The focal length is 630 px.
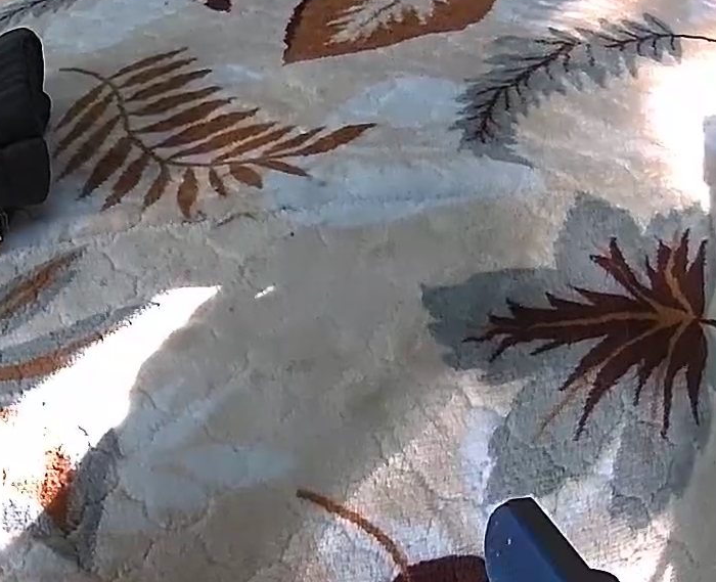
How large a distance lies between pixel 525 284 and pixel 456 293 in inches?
1.14

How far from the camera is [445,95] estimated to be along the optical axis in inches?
12.72

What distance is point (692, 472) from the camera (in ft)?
0.620

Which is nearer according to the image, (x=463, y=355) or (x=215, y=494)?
(x=215, y=494)

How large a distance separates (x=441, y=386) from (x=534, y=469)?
44 mm

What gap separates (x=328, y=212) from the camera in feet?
0.884

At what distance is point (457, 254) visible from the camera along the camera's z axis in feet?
0.838

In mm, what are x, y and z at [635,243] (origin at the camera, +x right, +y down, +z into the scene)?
(124, -21, 260)

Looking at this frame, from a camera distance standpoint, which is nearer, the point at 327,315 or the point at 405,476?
the point at 405,476

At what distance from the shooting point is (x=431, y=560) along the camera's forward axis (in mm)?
176

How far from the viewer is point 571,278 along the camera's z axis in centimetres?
24.8

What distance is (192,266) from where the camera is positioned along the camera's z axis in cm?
25.1

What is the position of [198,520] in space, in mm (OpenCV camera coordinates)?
(-48, 72, 183)

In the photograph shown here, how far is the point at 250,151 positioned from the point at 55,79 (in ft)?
0.523

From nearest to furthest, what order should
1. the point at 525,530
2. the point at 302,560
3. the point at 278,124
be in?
the point at 525,530 → the point at 302,560 → the point at 278,124

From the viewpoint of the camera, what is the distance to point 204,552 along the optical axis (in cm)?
17.6

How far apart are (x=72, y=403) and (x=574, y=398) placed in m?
0.182

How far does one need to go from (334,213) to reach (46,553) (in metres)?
0.177

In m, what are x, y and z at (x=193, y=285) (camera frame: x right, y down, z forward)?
(-0.065, -0.002, 0.245)

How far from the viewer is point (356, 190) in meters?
0.278

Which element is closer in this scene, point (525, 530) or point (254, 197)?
point (525, 530)

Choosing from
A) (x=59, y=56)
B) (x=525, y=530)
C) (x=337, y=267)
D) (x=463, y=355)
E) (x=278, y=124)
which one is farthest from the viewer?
(x=59, y=56)

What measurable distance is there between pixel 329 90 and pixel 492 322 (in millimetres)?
164
